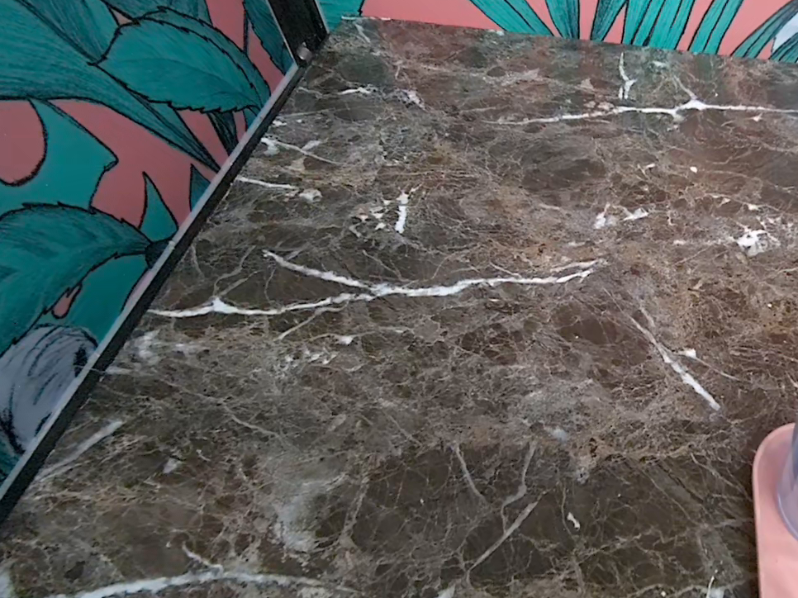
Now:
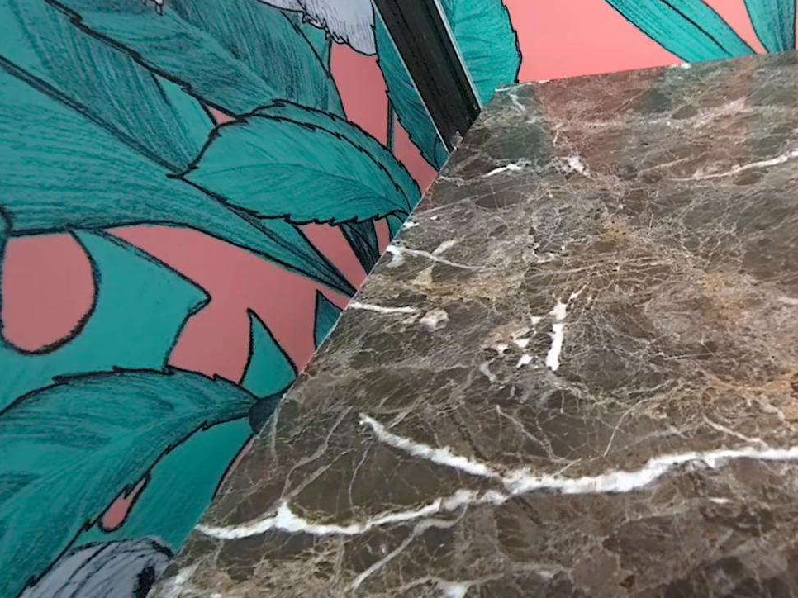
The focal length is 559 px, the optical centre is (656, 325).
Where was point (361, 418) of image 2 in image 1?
[264, 252]
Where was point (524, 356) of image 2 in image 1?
[380, 223]
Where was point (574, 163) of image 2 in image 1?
[412, 96]
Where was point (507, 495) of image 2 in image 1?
[373, 296]
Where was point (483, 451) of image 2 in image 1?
[356, 274]
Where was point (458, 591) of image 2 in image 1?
[347, 339]
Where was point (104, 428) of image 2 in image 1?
[53, 245]
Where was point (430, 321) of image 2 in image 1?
[308, 196]
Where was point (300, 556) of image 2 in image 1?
[237, 325]
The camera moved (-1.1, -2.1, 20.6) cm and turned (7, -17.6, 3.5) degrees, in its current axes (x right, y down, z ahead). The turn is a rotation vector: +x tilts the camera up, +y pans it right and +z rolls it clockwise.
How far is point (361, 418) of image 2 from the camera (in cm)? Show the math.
In image 1: (264, 252)
Lens distortion: small
Without the rotation = (264, 252) rotated by (-7, 17.6, -3.5) degrees = (481, 342)
Shift in x = 481 − 361 = 120 px
Pixels from centre = 481 − 656 = -175 px
Depth = (focal length × move right − pixels from centre × move ahead) ÷ shift = (559 × (-1.1) − (-175) × 20.6) ÷ 120 = (-614.9 − (-3605)) ÷ 120 = 2990.1 ÷ 120 = 24.9 cm
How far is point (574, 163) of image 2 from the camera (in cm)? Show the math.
In image 1: (412, 96)
Lens distortion: small, but non-square pixels can throw off triangulation
Depth by eye ≈ 35.2 cm
